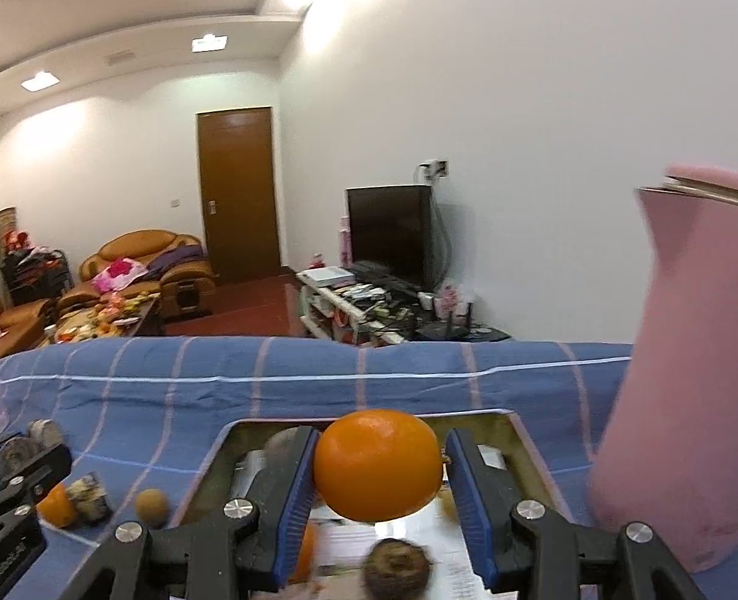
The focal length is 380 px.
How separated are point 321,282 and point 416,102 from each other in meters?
1.106

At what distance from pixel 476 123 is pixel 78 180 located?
4141 mm

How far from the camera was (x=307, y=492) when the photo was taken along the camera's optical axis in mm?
91

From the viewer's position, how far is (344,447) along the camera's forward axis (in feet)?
0.325

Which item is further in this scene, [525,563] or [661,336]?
[661,336]

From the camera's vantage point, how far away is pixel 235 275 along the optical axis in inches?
168.47

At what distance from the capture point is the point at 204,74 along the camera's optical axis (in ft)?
11.662

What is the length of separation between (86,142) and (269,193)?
7.816 ft

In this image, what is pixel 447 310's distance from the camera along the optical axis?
1452mm

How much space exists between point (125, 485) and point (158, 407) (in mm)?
87

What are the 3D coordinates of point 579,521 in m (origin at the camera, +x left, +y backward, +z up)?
(-0.137, -0.185, -0.140)

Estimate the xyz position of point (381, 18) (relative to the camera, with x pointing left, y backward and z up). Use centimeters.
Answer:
(-5.9, -176.8, 166.3)

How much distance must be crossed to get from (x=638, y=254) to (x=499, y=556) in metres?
1.052

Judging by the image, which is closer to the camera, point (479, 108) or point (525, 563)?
point (525, 563)

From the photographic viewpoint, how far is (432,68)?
1490 millimetres

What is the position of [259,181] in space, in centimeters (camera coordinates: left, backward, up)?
(128.0, -417.4, 141.6)

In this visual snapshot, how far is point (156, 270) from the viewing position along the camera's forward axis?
3.110 m

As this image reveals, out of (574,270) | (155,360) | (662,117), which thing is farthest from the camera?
(574,270)

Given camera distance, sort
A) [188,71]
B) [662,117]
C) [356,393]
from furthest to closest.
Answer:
[188,71] → [662,117] → [356,393]

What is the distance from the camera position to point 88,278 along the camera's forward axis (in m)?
3.050

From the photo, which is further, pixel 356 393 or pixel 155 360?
pixel 155 360

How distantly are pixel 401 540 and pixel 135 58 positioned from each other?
4.620m

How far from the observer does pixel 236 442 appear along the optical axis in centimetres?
24.6
